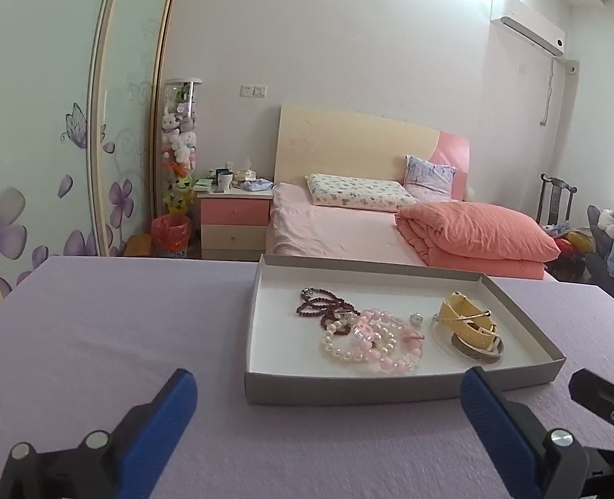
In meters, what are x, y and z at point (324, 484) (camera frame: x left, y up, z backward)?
(-0.009, -0.150, -0.166)

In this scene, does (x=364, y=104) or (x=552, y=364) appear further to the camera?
(x=364, y=104)

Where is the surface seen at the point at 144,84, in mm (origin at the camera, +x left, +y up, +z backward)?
(1035, 1066, -1650)

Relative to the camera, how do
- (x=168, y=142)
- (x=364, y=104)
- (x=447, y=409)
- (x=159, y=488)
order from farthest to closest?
(x=364, y=104) → (x=168, y=142) → (x=447, y=409) → (x=159, y=488)

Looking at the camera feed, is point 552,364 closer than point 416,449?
No

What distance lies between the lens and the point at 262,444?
7.55 inches

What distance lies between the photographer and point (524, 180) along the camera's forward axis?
2503 mm

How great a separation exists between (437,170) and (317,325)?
2.182 metres

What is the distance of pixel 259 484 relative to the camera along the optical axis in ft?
0.528

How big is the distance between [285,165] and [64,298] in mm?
1941

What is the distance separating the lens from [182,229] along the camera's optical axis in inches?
72.63

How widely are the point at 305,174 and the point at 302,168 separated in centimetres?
5.1

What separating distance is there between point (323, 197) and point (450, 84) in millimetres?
1460

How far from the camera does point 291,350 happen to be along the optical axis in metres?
0.289

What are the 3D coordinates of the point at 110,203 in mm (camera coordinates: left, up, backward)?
(1038, 267, -1456)

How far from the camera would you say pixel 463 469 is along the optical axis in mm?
173

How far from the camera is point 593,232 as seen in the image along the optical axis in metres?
1.515

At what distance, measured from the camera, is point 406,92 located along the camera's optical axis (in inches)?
82.91

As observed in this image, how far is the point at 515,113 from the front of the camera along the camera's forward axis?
2238 millimetres

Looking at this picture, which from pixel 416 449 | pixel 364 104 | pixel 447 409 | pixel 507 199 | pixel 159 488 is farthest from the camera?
pixel 507 199

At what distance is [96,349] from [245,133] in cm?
206.5

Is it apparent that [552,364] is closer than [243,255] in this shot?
Yes

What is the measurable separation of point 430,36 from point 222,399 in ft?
8.739
